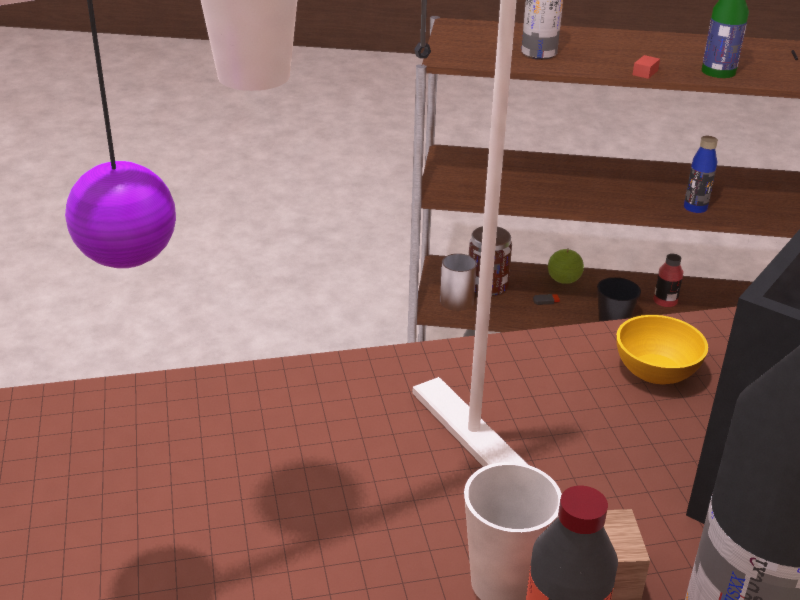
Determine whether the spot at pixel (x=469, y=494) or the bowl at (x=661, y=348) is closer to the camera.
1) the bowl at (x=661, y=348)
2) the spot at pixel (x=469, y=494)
2
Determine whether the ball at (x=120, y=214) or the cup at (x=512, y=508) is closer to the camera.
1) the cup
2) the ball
2
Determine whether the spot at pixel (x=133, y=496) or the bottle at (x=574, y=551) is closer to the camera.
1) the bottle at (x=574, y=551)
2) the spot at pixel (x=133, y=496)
1
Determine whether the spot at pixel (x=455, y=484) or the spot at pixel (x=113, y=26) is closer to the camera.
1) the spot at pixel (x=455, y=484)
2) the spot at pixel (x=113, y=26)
1
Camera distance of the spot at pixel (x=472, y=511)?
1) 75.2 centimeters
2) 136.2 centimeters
1
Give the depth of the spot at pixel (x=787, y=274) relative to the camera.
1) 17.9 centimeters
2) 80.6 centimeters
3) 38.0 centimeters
2
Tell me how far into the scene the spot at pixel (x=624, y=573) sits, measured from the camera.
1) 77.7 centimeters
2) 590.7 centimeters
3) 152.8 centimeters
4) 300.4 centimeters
1
